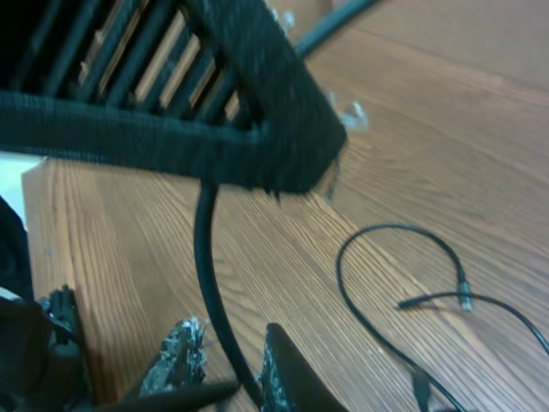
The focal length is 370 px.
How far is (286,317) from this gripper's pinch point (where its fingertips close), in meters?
0.344

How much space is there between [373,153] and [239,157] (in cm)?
53.9

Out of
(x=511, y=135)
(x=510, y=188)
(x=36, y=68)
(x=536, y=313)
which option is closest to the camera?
(x=36, y=68)

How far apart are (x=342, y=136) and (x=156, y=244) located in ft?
1.690

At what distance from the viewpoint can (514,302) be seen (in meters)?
0.392

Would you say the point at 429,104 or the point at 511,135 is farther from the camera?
the point at 429,104

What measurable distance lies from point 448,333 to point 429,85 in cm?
44.5

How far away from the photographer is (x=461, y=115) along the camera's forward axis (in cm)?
59.4

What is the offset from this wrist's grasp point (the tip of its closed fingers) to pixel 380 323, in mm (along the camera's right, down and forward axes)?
(120, 89, 307)

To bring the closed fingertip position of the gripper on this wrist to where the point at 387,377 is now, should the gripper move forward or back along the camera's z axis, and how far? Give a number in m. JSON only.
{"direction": "forward", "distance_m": 0.272}

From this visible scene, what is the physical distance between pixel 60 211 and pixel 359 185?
52.5 centimetres

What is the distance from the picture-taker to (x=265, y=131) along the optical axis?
0.208ft

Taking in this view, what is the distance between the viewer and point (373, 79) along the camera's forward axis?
0.710 meters

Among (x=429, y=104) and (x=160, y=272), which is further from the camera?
(x=429, y=104)

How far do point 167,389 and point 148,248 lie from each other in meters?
0.509

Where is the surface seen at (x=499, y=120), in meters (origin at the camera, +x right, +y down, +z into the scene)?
(0.324, -0.124, 0.569)

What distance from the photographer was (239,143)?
0.063 meters

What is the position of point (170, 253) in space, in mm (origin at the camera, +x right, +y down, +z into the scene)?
(-150, 68, 523)

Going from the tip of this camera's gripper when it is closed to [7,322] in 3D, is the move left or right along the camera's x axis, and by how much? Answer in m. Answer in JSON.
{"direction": "left", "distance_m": 0.220}

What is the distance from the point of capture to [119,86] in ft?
0.191

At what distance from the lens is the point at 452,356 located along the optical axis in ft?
1.211

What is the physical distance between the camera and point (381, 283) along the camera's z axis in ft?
1.419

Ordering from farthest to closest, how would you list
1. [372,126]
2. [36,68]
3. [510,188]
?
[372,126] > [510,188] > [36,68]

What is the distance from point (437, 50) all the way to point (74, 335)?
2.487 feet

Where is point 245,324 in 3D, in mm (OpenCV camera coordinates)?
(-35, 137, 429)

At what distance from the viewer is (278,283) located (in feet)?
1.500

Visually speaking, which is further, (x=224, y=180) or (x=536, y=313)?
(x=536, y=313)
